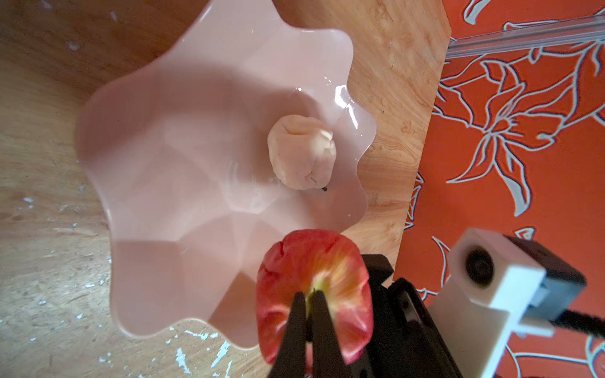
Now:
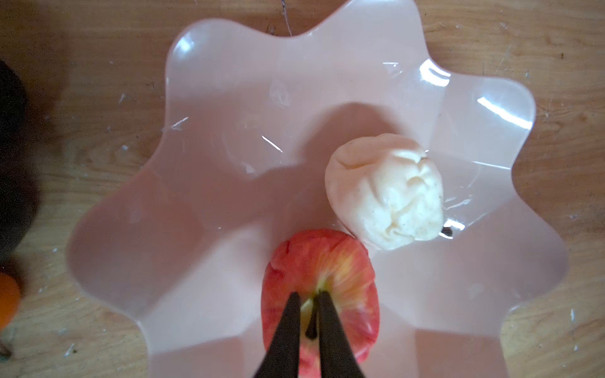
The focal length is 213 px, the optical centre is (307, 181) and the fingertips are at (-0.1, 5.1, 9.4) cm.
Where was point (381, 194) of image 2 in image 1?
[311, 154]
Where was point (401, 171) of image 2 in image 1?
[323, 143]
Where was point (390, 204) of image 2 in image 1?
[314, 160]
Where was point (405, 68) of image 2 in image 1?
[332, 84]
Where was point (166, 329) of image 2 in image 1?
[128, 216]
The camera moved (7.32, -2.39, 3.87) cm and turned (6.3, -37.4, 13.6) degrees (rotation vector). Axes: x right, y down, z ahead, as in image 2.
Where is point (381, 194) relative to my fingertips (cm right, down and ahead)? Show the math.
Match in image 1: (311, 154)
Lens distortion: small
Without the rotation = (311, 154) rotated by (-6.3, 37.4, -13.6) degrees = (468, 154)
Disparity in x = 468 - 381 = 87 px
Pixels from centre = 468 - 307 = 161 px
Depth = (focal length × move right - pixels from centre × move ahead) / disparity = (213 × 7.32 - 161 × 3.87) / 87 = (1559.16 - 623.07) / 87 = 936.09 / 87 = 10.8 cm
Right of the camera = (x - centre x) × depth / focal length = (381 - 307) × 10.8 / 213 = 3.8 cm
Down from the camera = (y - centre y) × depth / focal length = (194 - 181) × 10.8 / 213 = 0.7 cm
Offset = (right, down, depth) - fingertips = (3.8, 0.7, 10.8) - (-0.1, 5.1, 9.4) = (3.9, -4.4, 1.4) cm
Between the fingers? no
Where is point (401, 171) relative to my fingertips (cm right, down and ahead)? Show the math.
Match in image 1: (323, 143)
Lens distortion: small
Without the rotation = (323, 143) rotated by (-6.3, 37.4, -13.6) degrees = (482, 136)
Disparity in x = 482 - 401 = 81 px
Pixels from centre = 482 - 307 = 175 px
Depth = (focal length × move right - pixels from centre × move ahead) / disparity = (213 × 7.32 - 175 × 3.87) / 81 = (1559.16 - 677.25) / 81 = 881.91 / 81 = 10.9 cm
Right of the camera = (x - centre x) × depth / focal length = (401 - 307) × 10.9 / 213 = 4.8 cm
Down from the camera = (y - centre y) × depth / focal length = (171 - 181) × 10.9 / 213 = -0.5 cm
Offset = (right, down, depth) - fingertips = (4.8, -0.5, 10.9) - (-0.1, 5.1, 9.4) = (4.9, -5.6, 1.5) cm
Between the fingers? no
